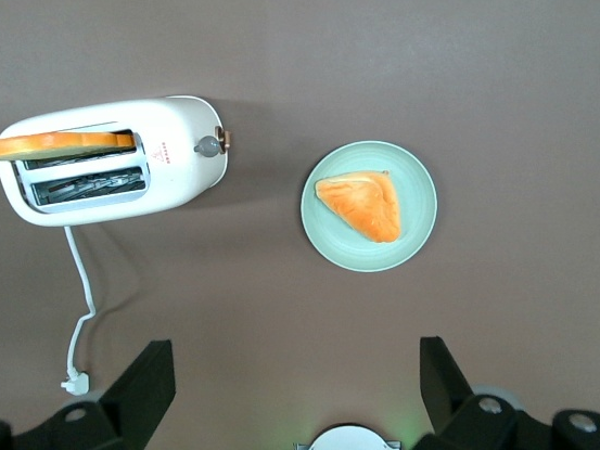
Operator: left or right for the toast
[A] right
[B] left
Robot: B
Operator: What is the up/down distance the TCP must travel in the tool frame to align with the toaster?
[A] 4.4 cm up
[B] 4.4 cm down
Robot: A
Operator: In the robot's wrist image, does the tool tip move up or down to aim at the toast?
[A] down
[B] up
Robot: B
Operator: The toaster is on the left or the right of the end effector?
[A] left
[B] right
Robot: A
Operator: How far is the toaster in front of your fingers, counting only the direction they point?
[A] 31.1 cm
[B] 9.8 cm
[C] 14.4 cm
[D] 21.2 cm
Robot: A
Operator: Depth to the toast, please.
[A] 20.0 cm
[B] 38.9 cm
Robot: B
